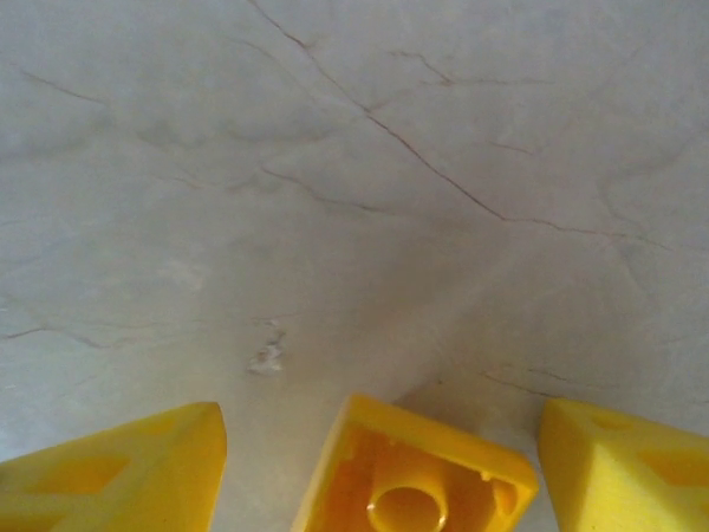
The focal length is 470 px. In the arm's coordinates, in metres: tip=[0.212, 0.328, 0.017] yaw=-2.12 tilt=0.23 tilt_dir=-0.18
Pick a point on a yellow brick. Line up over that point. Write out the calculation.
Yellow brick: pixel (414, 479)
Spot straight below the gripper: (380, 425)
Gap right in the image ≈ 0.007 m
Gap up in the image ≈ 0.000 m
Image right, in the arm's axes = (cos(yaw), sin(yaw)) = (cos(-2.12), sin(-2.12)) = (-0.522, -0.853)
Image up, in the arm's axes = (-sin(yaw), cos(yaw)) = (0.853, -0.522)
Move = gap right × image right + gap up × image up = 0.007 × (-0.522, -0.853) + 0.000 × (0.853, -0.522) = (-0.004, -0.006) m
Goal = tip + move = (0.212, 0.328) + (-0.004, -0.006) = (0.208, 0.322) m
Length of the move = √((-0.004)² + (-0.006)²) = 0.007 m
Lined up to begin with (within 0.02 m)? 0.007 < 0.02, so yes
